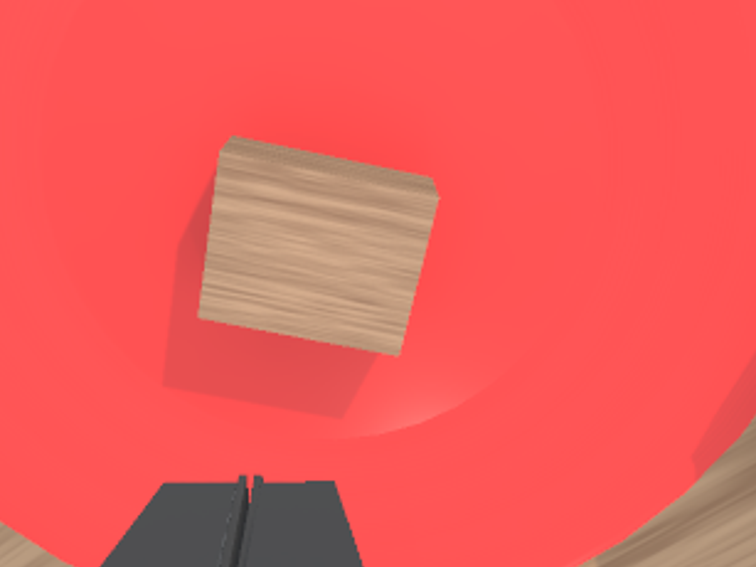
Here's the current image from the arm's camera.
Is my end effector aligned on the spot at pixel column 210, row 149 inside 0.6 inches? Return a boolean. false
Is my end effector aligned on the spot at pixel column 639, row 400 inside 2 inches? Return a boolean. false
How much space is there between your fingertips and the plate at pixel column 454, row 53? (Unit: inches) Distance from the fingertips to the plate: 5.2 inches.
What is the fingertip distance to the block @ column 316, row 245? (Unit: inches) Distance from the fingertips to the block @ column 316, row 245: 4.0 inches.
